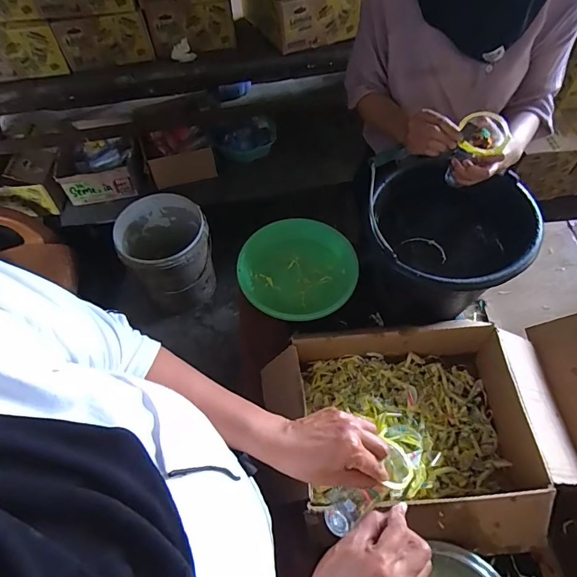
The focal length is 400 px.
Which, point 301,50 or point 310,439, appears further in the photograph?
point 301,50

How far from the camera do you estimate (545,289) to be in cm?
84.2

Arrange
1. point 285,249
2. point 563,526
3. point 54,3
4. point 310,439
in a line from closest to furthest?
point 310,439
point 563,526
point 285,249
point 54,3

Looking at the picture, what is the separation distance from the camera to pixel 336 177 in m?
1.641

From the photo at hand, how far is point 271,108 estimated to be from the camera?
4.861 feet

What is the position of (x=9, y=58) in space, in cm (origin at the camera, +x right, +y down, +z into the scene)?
(-72.2, -59.6, 104.9)

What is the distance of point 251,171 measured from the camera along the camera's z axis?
1617mm

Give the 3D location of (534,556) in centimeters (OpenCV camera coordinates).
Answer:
(36.4, 39.7, 60.0)

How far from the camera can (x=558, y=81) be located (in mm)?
739

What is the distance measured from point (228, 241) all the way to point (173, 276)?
41.9cm

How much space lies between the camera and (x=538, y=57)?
70.8cm

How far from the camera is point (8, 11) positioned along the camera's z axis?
38.38 inches

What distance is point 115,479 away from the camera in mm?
220

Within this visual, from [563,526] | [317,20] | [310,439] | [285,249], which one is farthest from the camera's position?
[317,20]

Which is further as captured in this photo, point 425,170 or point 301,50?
point 301,50

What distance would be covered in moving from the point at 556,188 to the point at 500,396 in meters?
1.290

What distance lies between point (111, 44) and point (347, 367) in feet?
3.475

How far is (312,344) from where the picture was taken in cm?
67.8

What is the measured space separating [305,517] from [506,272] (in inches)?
18.03

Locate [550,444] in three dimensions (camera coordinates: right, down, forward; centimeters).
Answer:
(36.7, 21.9, 56.8)

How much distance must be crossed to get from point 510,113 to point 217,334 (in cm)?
120.0

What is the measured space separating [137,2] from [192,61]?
0.624 feet

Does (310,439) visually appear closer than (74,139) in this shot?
Yes
